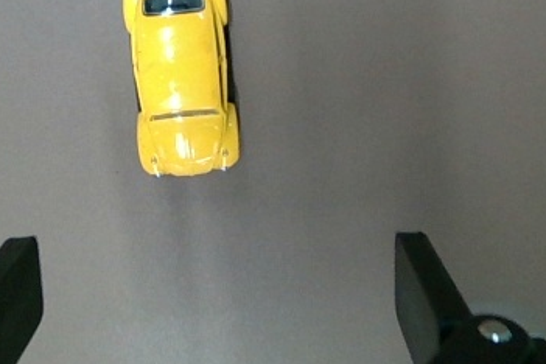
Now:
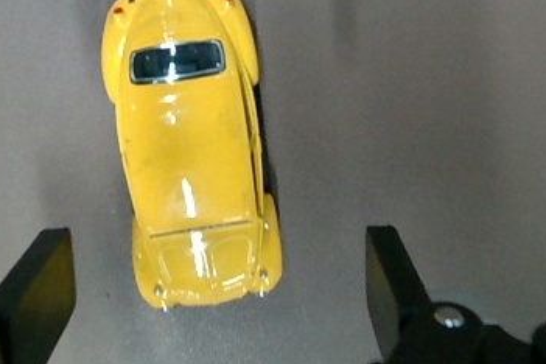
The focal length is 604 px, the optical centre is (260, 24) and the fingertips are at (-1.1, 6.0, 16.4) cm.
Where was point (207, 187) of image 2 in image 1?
[189, 86]
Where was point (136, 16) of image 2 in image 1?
out of view
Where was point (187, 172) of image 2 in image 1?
[176, 75]
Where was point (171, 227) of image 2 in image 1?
[164, 112]
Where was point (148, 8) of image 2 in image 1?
out of view
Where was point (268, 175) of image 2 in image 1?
[232, 86]
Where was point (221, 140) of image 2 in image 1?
[199, 55]
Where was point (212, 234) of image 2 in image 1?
[191, 120]
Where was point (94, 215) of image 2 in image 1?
[110, 107]
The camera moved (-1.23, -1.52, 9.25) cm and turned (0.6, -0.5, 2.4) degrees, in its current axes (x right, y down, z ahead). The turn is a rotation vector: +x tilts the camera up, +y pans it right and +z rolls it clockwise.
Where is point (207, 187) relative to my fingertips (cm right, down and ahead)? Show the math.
Same point in image 1: (189, 86)
Lens distortion: small
Without the rotation = (189, 86) rotated by (-0.6, 0.5, -2.4) degrees = (197, 95)
Disparity in y = 95 - 187 = -92 px
Pixels from centre = 95 - 24 = 71 px
Depth = (focal length * move down - pixels from centre * move ahead) / disparity = (604 * (-1.52) - 71 * 9.25) / (-92) = (-918.08 - 656.75) / (-92) = -1574.83 / (-92) = 17.1 cm
Right of the camera = (x - centre x) * depth / focal length = (207 - 260) * 17.1 / 604 = -1.5 cm
Down from the camera = (y - centre y) * depth / focal length = (187 - 24) * 17.1 / 604 = 4.6 cm
Offset = (right, down, depth) - fingertips = (-1.5, 4.6, 17.1) - (-1.1, 6.0, 16.4) = (-0.4, -1.4, 0.7) cm
Between the fingers? maybe
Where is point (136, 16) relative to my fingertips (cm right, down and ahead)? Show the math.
Same point in image 1: out of view, so can't triangulate
Depth by eye: about 18.0 cm
Right of the camera = (x - centre x) * depth / focal length = (136 - 260) * 18.0 / 604 = -3.7 cm
Down from the camera = (y - centre y) * depth / focal length = (16 - 24) * 18.0 / 604 = -0.2 cm
Offset = (right, down, depth) - fingertips = (-3.7, -0.2, 18.0) - (-1.1, 6.0, 16.4) = (-2.6, -6.2, 1.6) cm
Between the fingers? no
